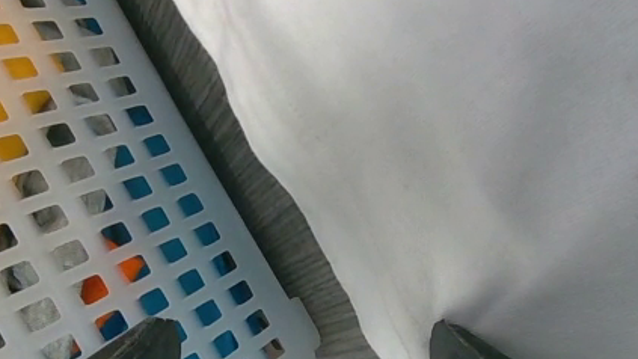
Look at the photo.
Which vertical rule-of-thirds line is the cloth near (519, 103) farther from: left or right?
left

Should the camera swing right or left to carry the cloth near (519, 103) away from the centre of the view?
left

